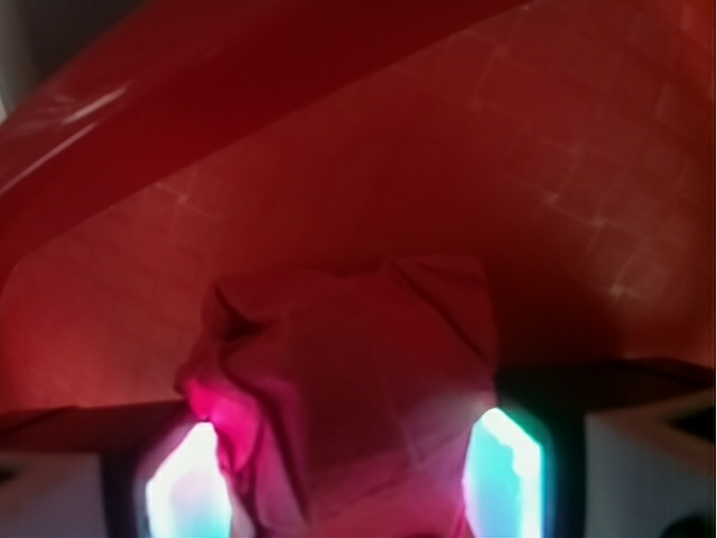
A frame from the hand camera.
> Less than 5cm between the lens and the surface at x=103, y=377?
nope
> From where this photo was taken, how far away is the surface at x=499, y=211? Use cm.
approx. 7.1cm
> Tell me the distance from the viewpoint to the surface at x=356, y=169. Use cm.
approx. 6.7cm
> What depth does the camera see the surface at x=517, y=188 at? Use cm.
approx. 7.0cm
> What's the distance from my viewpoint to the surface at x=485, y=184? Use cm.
approx. 7.1cm
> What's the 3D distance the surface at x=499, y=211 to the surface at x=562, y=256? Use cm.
approx. 1.6cm
